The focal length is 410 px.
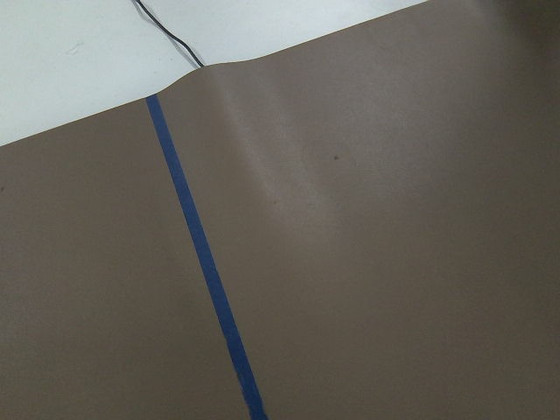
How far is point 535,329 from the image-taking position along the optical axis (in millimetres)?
266

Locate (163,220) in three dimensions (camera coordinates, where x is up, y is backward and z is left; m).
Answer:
(-0.006, -0.306, 0.088)

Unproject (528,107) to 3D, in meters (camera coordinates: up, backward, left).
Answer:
(0.085, -0.329, -0.201)

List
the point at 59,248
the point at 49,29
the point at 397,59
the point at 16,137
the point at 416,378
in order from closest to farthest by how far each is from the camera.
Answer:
the point at 416,378, the point at 59,248, the point at 397,59, the point at 16,137, the point at 49,29

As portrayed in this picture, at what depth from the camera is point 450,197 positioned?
30.3 centimetres

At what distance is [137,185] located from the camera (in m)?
0.318

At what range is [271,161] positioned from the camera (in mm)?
321

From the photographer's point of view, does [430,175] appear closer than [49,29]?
Yes

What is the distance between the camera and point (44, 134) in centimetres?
33.9

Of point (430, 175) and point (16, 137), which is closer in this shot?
point (430, 175)

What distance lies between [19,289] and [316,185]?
0.229m

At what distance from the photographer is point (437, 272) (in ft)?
0.929

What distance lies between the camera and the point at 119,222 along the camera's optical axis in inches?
12.09

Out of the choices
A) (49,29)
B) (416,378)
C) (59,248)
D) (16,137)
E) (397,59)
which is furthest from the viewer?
(49,29)

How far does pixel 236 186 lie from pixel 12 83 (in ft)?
1.189

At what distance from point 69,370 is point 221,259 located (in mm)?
124

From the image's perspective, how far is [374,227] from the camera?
0.297m

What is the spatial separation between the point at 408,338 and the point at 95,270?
0.731 ft

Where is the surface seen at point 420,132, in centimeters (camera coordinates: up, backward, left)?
(6.4, -32.5, -11.2)

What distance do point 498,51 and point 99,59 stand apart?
0.438 m

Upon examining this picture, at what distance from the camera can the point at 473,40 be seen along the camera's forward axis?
1.166 feet

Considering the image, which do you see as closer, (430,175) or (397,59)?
(430,175)

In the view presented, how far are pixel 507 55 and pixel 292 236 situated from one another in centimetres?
24.6
